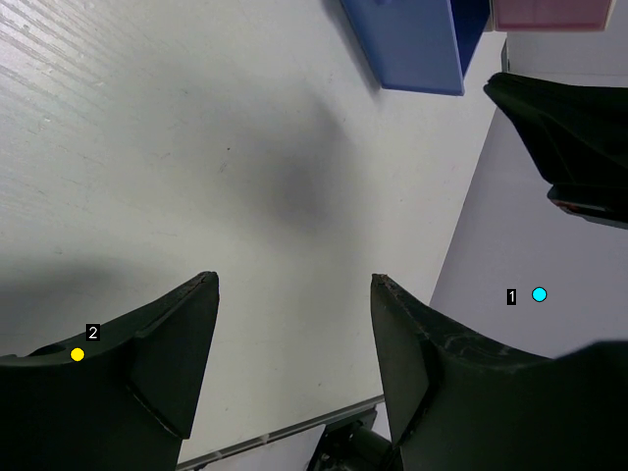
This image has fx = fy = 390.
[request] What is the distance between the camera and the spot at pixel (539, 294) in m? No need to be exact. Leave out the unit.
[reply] 0.73
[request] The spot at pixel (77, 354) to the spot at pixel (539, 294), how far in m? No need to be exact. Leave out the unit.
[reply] 0.82
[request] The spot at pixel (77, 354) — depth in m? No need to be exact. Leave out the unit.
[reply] 0.07
